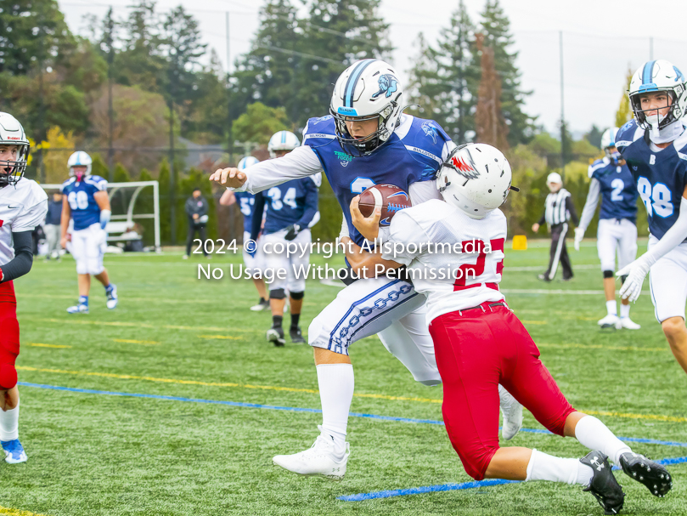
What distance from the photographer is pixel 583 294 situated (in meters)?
24.9

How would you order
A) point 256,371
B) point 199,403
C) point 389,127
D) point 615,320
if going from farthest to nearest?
point 615,320, point 256,371, point 199,403, point 389,127

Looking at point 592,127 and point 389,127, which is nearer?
point 389,127

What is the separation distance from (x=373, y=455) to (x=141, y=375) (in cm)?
484

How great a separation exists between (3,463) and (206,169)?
52.2m

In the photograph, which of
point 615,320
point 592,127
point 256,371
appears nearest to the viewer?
point 256,371

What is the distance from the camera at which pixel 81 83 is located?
208 feet

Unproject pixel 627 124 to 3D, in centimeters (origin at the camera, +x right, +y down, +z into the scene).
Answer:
(161, -76, 928)

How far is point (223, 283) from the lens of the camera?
30846 mm

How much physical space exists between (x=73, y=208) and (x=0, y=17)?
167 ft

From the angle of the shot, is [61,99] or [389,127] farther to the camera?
[61,99]

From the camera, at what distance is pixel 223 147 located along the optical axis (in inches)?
2373

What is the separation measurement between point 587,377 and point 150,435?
14.2ft

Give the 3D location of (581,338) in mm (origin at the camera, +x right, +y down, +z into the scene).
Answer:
(2340, 794, 16123)

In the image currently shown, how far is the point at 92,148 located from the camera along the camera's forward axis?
200 feet

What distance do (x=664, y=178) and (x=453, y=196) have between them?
2596mm

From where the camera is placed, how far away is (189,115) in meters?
59.7

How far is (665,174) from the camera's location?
8.72 metres

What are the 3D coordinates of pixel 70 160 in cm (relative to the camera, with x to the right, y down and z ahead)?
(-338, -121, 2035)

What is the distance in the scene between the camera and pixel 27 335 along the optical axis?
56.8 feet

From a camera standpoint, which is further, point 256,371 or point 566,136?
point 566,136

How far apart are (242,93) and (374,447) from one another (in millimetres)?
52352

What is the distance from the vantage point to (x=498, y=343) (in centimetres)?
614
